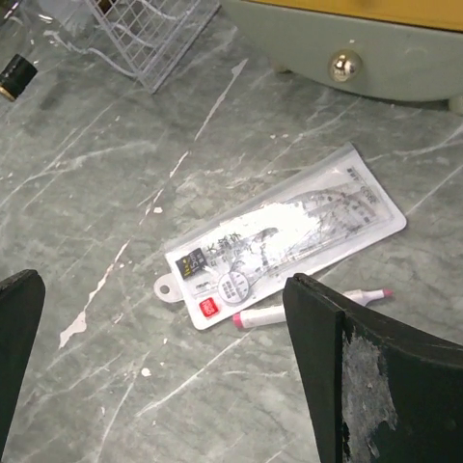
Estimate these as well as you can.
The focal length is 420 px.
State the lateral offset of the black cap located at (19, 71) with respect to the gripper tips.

Left 17.2 centimeters

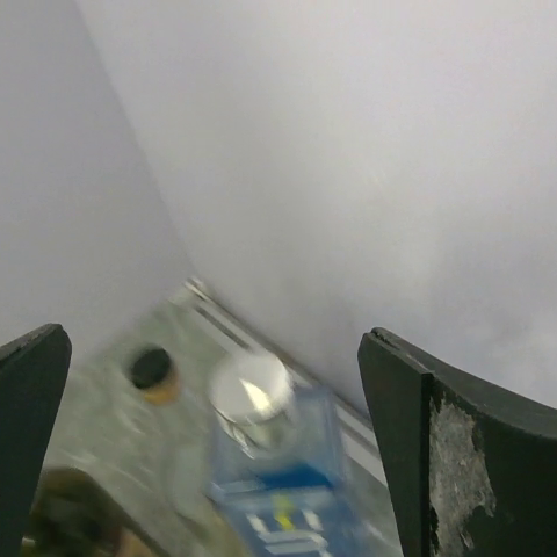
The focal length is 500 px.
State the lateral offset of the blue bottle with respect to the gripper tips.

Right 2.4 centimeters

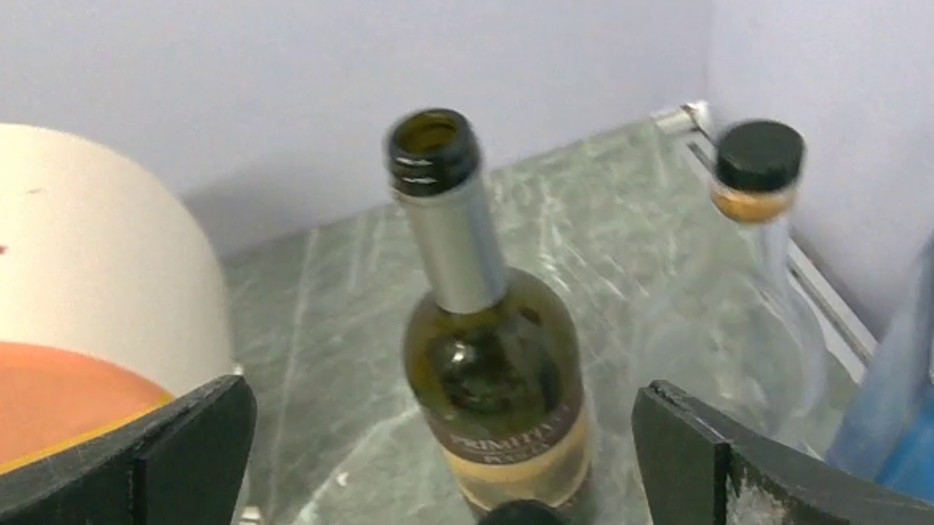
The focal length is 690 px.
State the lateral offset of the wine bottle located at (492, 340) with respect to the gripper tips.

Right 1.4 centimeters

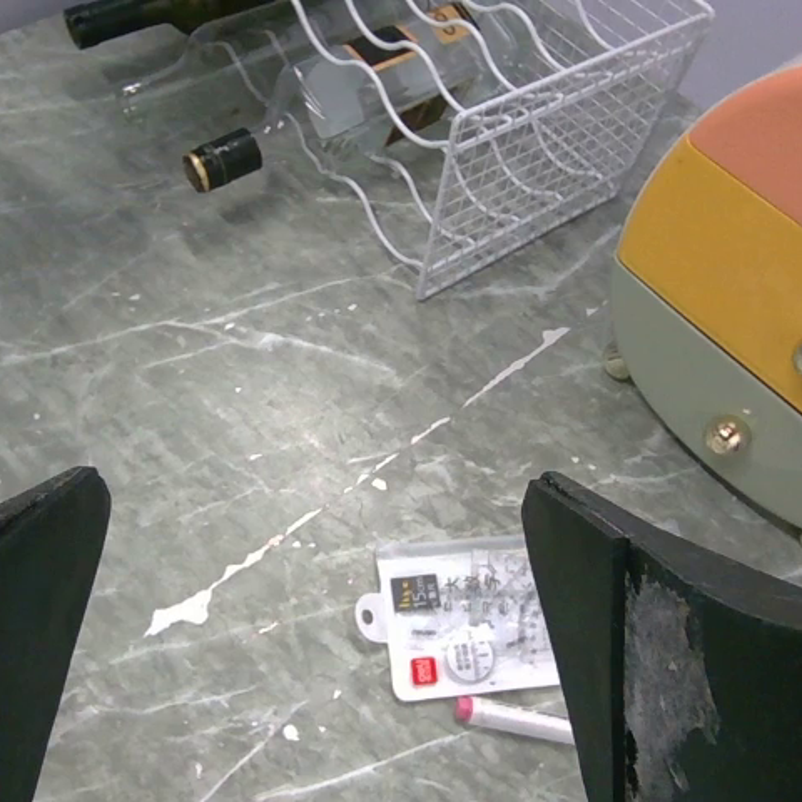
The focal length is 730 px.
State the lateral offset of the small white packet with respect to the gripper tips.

Right 6.3 centimeters

